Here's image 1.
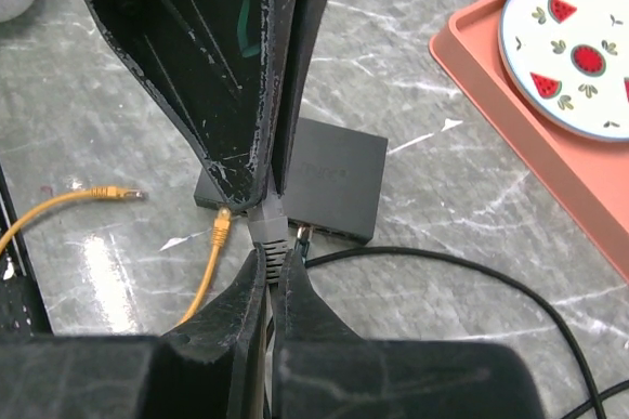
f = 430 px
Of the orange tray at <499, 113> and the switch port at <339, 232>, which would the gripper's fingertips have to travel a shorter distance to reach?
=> The switch port
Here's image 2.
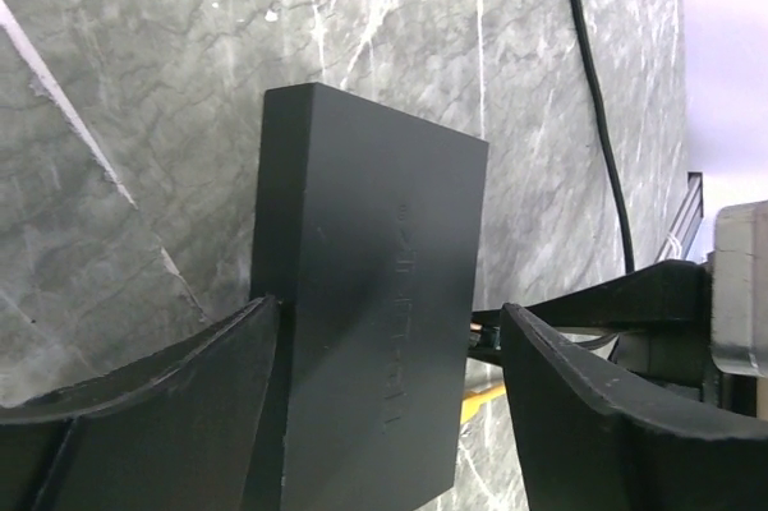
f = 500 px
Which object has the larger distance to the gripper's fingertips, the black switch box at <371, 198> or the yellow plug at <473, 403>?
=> The yellow plug
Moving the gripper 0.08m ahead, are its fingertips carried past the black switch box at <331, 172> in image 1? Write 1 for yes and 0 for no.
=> 0
